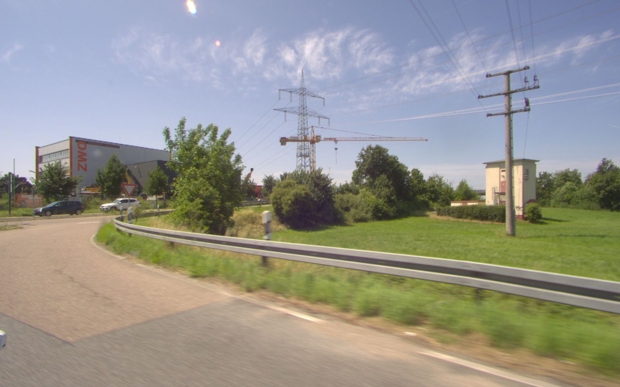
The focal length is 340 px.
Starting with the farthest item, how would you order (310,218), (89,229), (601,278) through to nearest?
(310,218), (89,229), (601,278)

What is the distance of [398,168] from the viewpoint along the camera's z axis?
73528 mm

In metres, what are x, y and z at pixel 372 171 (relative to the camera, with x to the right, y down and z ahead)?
(13.15, -4.44, 70.86)

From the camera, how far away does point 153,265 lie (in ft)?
27.1

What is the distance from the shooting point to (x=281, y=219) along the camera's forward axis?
43286mm

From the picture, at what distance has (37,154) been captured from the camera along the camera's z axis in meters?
76.8

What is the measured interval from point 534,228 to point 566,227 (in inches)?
262

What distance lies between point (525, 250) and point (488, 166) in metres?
47.1

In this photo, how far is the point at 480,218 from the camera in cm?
6102

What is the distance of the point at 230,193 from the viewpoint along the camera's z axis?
84.3ft

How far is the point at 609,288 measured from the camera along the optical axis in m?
12.2

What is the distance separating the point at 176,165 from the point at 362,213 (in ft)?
127

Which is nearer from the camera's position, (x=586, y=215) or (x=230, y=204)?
(x=230, y=204)

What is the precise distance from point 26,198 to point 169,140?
3082cm

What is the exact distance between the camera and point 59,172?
46.3 metres

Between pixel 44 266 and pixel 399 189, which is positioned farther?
pixel 399 189

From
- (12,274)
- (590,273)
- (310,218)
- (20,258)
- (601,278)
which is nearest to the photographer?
(12,274)

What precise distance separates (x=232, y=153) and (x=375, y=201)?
4100cm

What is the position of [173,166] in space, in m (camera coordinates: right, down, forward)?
(-10.62, -1.99, 26.07)

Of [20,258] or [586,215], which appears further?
[586,215]

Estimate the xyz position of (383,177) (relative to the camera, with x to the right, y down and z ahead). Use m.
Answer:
(14.96, -3.08, 68.90)

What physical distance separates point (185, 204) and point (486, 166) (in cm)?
6007

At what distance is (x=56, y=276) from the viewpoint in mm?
6896
